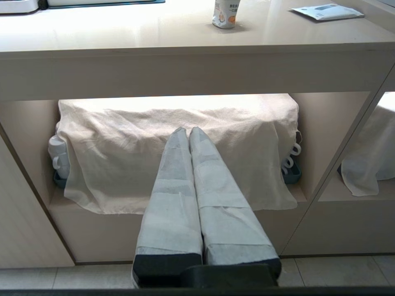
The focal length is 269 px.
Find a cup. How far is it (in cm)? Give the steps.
Position in the image: (226, 14)
Opposite edges: (213, 11), (236, 15)
Span in pixels = sqrt((236 - 213)^2 + (15 - 11)^2) = 23 px
Actual span: about 4.6 cm
Distance = focal length * actual span / span in pixels = 269 * 4.6 / 23 = 53.8 cm
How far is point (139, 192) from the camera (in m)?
0.847
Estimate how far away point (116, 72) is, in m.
0.520
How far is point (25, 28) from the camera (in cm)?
57.9
